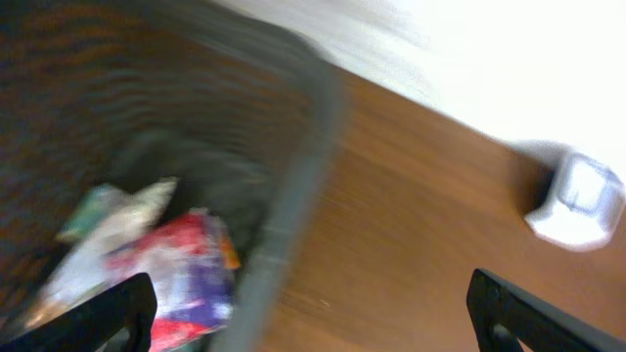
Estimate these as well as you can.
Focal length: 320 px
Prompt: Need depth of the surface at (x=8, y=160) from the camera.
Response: It's about 40.5cm away.

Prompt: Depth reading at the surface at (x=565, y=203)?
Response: It's roughly 49.5cm from the lens.

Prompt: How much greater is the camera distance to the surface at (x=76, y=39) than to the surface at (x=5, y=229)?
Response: Looks like 16.0cm.

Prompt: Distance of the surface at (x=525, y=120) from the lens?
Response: That's 54.4cm.

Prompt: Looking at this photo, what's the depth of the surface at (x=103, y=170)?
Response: The surface at (x=103, y=170) sits about 44.3cm away.

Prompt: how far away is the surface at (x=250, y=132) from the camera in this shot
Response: Looks like 50.1cm.

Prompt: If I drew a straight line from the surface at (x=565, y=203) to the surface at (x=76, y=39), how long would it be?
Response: ~82.4cm

